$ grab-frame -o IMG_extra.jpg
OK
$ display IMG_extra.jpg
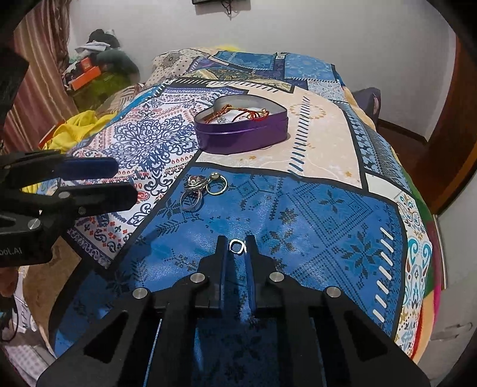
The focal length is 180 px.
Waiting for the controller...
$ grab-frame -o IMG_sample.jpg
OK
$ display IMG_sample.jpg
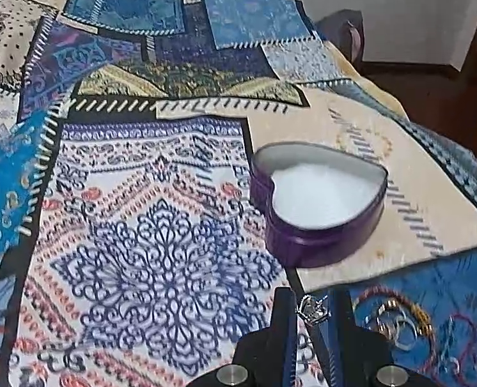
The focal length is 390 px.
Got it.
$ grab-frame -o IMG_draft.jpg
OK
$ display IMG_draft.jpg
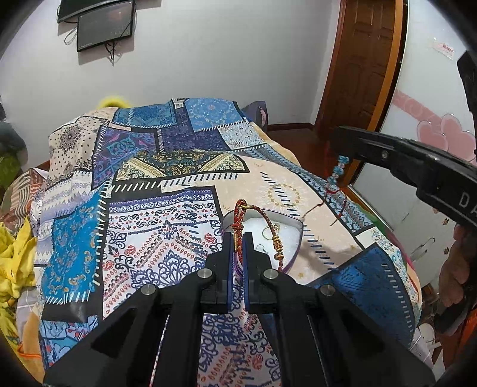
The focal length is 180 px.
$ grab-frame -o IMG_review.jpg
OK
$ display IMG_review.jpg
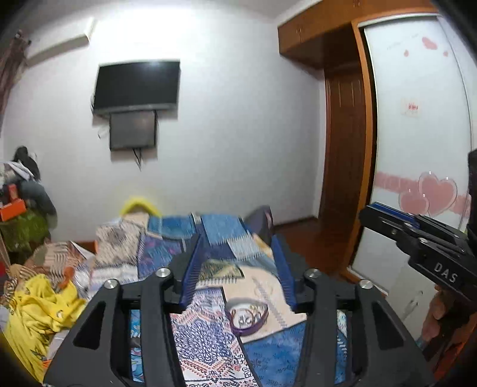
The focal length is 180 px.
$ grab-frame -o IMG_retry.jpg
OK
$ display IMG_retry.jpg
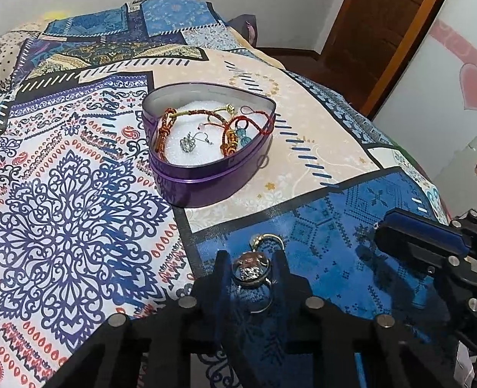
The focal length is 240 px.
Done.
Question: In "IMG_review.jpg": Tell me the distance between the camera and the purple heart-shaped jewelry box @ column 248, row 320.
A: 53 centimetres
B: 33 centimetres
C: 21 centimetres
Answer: B: 33 centimetres

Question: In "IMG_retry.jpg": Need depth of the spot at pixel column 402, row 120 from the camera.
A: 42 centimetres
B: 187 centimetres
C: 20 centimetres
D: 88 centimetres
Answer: D: 88 centimetres

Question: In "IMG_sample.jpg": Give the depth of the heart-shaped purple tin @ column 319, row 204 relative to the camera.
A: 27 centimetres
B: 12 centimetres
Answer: A: 27 centimetres

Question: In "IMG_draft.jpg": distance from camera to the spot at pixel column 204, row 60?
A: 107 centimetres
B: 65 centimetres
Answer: A: 107 centimetres

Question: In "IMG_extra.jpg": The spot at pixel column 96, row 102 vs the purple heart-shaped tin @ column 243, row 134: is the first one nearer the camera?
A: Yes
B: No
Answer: B: No

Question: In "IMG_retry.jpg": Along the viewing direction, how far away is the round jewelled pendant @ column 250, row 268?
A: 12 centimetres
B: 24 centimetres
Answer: A: 12 centimetres

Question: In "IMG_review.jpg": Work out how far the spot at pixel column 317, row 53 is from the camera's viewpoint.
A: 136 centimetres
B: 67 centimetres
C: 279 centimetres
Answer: A: 136 centimetres

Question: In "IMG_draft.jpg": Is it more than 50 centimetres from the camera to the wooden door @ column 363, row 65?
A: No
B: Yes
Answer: B: Yes

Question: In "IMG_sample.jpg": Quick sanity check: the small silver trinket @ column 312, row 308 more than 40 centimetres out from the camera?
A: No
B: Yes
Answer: A: No

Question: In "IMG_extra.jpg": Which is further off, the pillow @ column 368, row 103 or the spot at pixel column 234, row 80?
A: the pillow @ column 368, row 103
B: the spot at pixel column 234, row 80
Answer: A: the pillow @ column 368, row 103

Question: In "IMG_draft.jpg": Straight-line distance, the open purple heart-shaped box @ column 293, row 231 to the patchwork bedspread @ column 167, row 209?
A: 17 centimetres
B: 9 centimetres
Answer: A: 17 centimetres

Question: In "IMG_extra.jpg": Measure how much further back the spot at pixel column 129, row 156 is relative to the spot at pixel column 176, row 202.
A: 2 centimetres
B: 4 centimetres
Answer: B: 4 centimetres

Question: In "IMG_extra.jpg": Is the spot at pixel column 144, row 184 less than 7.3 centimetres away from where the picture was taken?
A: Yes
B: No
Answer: B: No

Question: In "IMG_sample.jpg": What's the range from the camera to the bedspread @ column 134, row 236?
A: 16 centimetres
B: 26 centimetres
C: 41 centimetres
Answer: B: 26 centimetres

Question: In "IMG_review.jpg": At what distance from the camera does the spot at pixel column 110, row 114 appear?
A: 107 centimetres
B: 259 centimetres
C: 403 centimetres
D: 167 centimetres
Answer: A: 107 centimetres

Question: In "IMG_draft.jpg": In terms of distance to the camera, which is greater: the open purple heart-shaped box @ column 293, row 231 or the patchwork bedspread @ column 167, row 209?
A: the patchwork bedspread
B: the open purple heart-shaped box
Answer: A: the patchwork bedspread

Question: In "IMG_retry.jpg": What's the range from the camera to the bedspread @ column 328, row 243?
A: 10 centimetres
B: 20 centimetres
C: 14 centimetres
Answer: C: 14 centimetres

